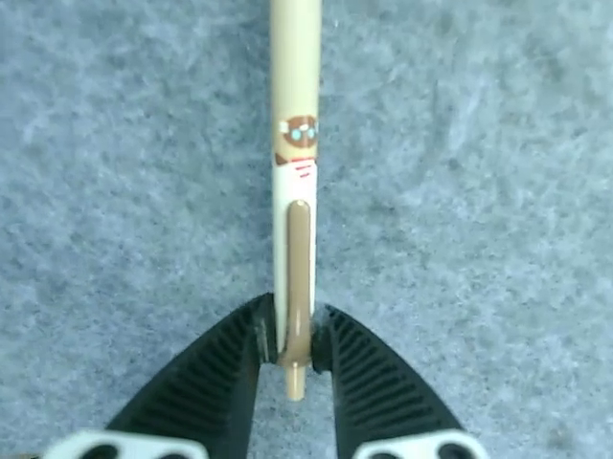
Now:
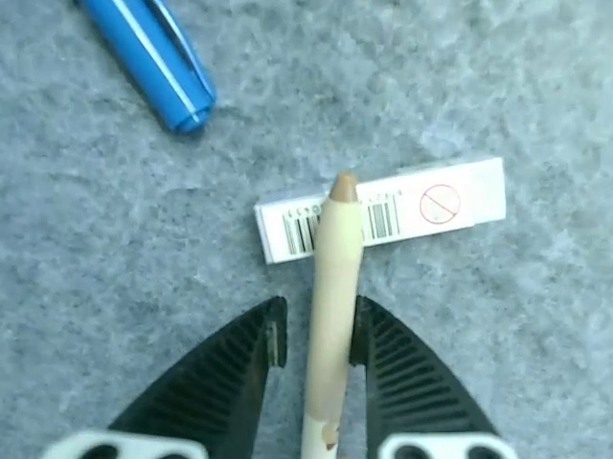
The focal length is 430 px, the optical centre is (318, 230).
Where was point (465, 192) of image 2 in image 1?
out of view
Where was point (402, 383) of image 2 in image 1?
on the gripper
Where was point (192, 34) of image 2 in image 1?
out of view
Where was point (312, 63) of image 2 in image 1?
out of view
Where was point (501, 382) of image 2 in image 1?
[507, 120]
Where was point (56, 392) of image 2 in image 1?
[23, 129]
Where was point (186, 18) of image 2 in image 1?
out of view
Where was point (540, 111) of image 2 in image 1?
out of view
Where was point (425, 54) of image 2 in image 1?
out of view
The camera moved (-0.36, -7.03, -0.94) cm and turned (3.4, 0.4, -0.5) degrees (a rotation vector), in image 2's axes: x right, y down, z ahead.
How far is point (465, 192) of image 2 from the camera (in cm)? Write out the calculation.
Match in image 1: out of view, so can't triangulate
Depth ≈ 10.4 cm
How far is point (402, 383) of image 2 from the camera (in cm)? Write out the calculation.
Match in image 1: it moves with the camera, so can't triangulate
Depth ≈ 9.2 cm
